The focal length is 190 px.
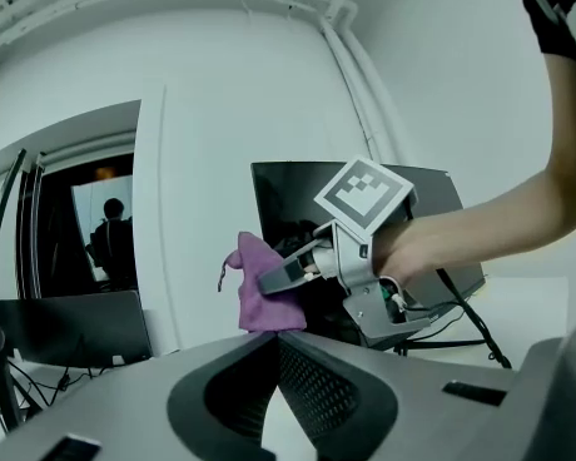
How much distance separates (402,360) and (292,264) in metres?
0.139

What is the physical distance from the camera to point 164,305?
535 millimetres

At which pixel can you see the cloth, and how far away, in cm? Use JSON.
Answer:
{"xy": [264, 312], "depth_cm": 21.4}

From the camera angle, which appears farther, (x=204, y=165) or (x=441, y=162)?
(x=441, y=162)

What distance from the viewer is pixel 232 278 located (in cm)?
63.3

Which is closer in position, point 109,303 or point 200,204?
point 109,303

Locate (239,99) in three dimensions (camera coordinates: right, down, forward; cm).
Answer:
(-21.7, -60.8, 76.3)

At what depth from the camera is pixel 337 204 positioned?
167 millimetres

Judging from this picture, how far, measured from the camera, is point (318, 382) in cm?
7.0

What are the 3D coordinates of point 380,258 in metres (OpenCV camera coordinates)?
(0.089, 0.027, 0.172)

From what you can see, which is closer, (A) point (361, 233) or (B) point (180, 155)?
(A) point (361, 233)

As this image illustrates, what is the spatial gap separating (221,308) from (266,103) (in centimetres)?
91.0

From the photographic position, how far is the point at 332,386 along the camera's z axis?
63 mm

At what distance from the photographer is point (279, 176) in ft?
1.087

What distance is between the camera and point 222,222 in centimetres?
65.5

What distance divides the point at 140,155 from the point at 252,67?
28.92 inches

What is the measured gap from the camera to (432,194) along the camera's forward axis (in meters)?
0.445

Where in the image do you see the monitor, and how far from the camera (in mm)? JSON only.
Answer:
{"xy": [289, 199], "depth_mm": 321}

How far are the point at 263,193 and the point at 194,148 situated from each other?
21.55 inches
